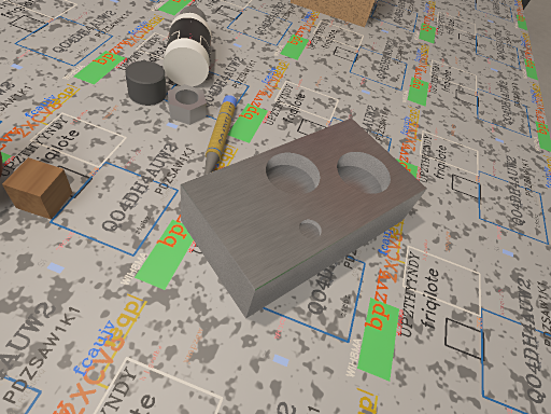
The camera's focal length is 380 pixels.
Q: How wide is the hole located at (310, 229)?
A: 1.5 cm
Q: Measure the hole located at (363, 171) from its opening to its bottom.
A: 1.6 cm
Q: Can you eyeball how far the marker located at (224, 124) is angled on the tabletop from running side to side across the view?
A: 83°
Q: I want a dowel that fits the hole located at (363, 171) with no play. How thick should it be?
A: 4.2 cm
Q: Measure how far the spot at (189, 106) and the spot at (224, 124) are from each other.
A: 3.5 cm
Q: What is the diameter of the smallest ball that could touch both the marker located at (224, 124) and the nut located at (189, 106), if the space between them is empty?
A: 1.2 cm
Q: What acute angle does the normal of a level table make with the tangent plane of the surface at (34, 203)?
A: 0°
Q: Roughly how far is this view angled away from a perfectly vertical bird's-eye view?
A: 38°
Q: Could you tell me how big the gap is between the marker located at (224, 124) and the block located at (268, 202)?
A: 1.9 cm
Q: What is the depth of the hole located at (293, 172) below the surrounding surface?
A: 1.3 cm
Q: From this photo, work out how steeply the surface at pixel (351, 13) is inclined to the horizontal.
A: 90°
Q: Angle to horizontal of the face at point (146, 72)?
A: 0°
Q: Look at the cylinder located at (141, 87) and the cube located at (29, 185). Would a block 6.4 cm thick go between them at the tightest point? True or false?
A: true
